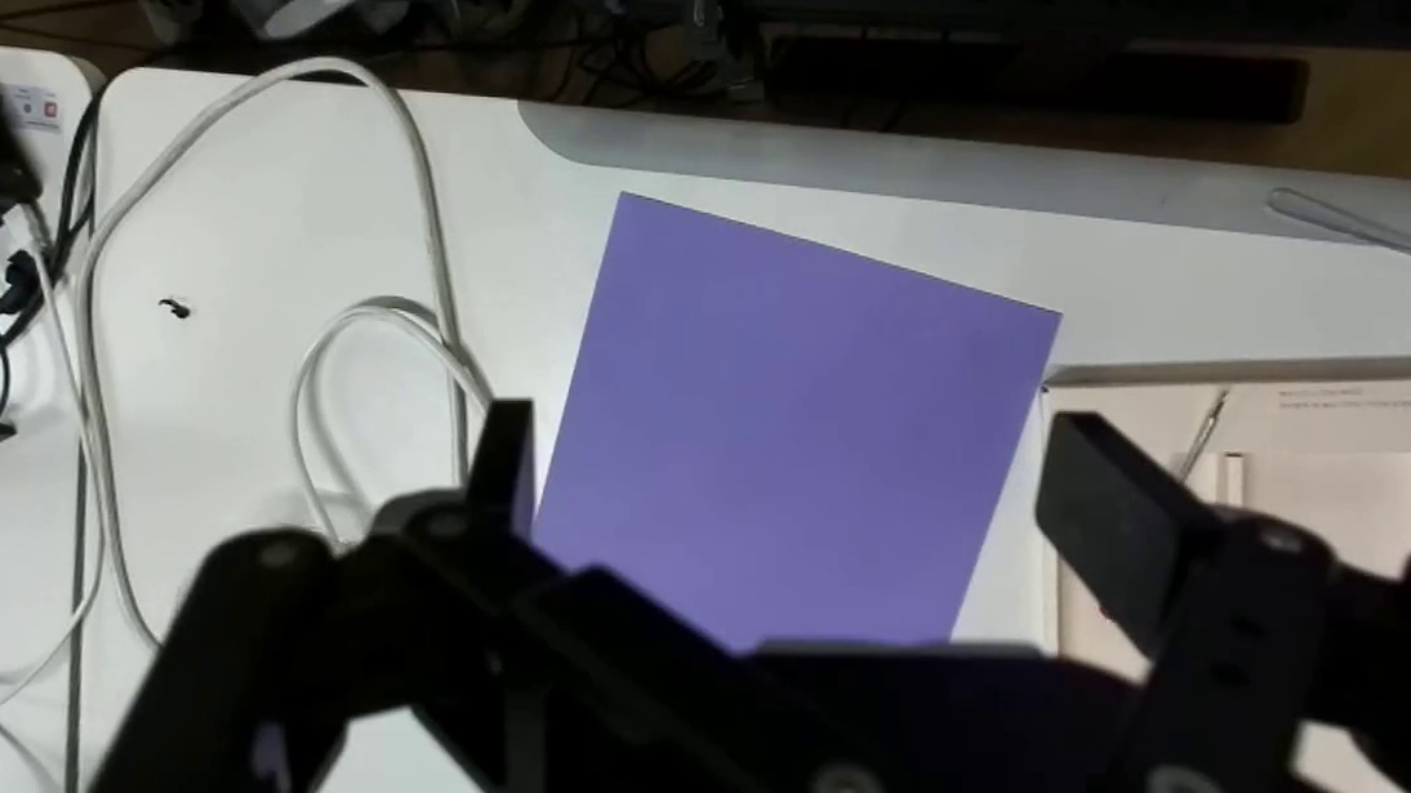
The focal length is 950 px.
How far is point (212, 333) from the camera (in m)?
0.666
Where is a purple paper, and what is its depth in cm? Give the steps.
Position in the image: (805, 379)
Opposite edges: (571, 386), (996, 508)
Apparent size = √((996 - 571)² + (508 - 386)²) = 442 px
True size ≈ 26.0 cm
Depth = focal length · true size / apparent size = 950 · 26.0 / 442 = 55.9 cm
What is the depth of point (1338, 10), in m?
0.462
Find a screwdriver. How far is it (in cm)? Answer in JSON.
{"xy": [1202, 432], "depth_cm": 47.9}
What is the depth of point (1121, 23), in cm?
48.8
